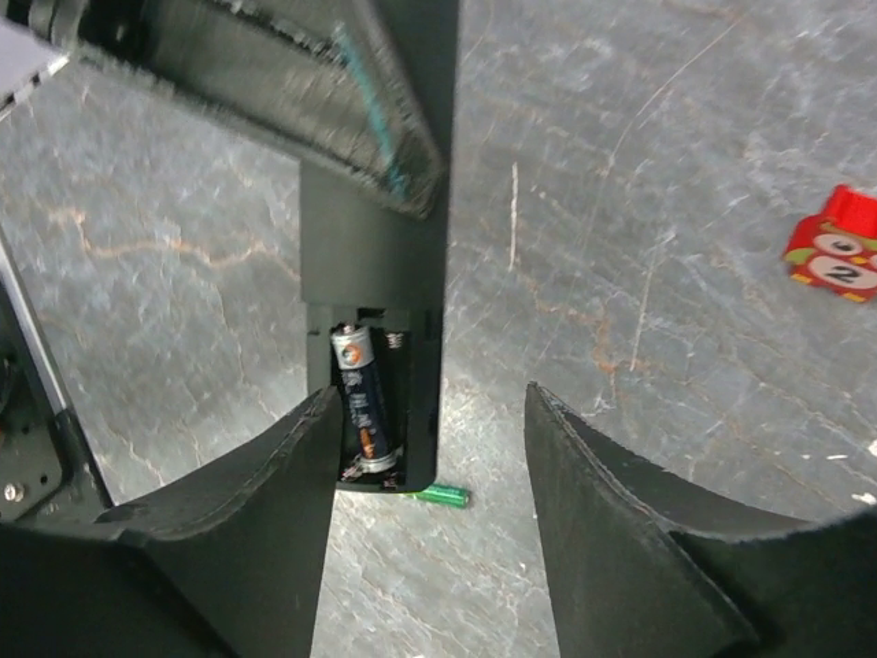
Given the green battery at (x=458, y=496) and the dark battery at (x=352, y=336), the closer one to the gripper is the dark battery.
